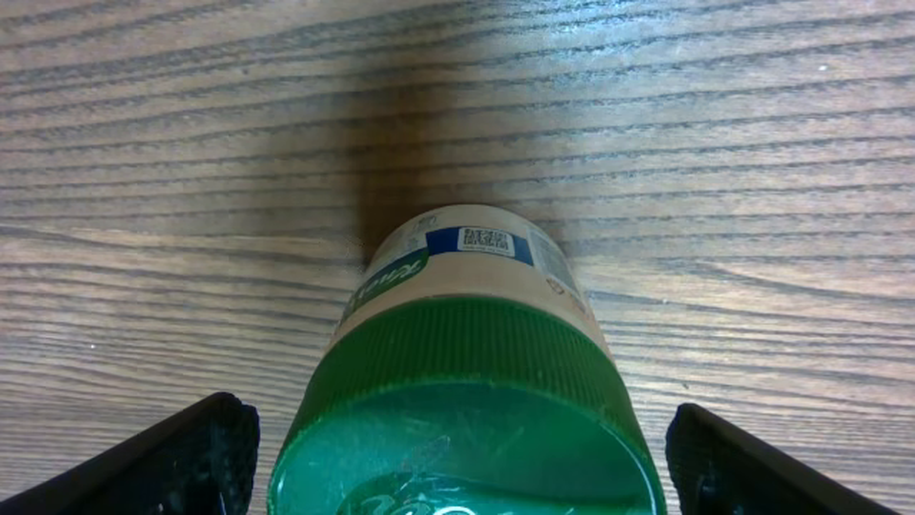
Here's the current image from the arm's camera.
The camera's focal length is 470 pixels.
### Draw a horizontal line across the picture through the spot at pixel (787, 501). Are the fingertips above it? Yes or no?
Yes.

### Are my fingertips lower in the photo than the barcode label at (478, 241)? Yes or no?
Yes.

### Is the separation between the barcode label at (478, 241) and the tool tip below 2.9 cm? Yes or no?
No.

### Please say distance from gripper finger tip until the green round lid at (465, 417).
2.9 cm.

